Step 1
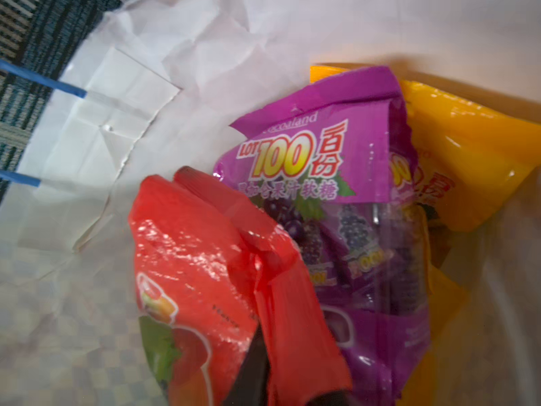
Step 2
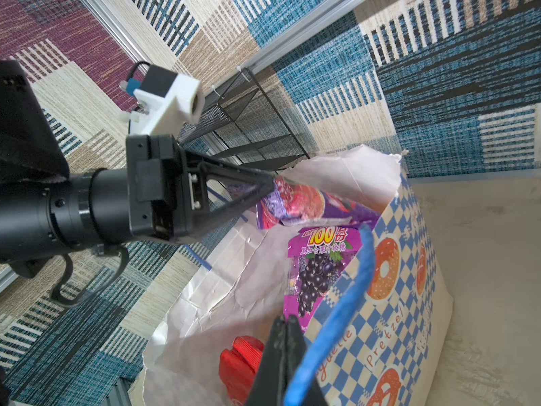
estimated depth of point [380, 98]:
46.1 centimeters.
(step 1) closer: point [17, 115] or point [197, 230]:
Point [197, 230].
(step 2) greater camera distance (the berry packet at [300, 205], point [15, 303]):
Point [15, 303].
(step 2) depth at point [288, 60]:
50.9 centimeters.
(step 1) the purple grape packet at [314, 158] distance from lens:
11.6 centimeters.
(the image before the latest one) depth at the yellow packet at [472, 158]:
10.5 centimeters.
